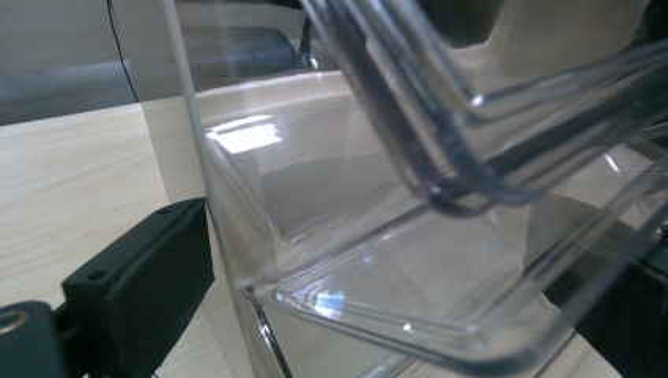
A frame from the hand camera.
Check whether the distance from the camera to the point at column 73, row 73 is below 8 ft.

Yep

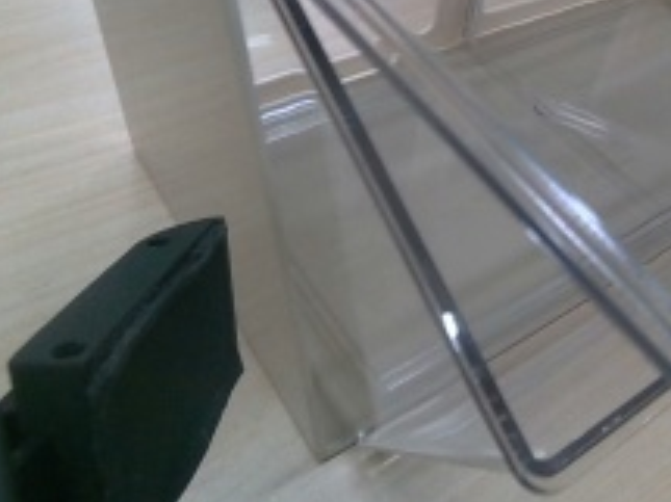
Check whether the distance from the camera to the white side wall at column 148, row 26 is below 0.4 ft.

Nope

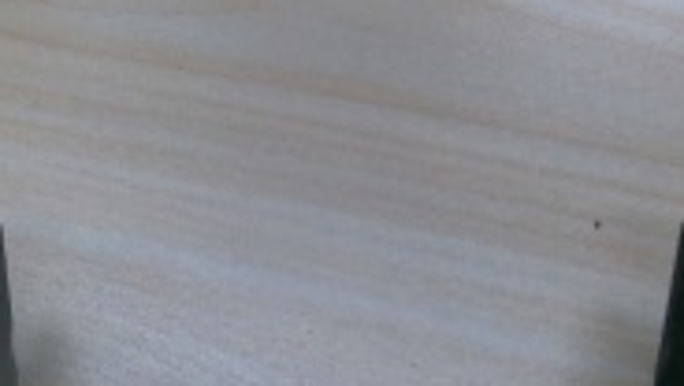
Check whether the distance from the camera to the point at column 552, row 209 is below 0.6 ft.

Yep

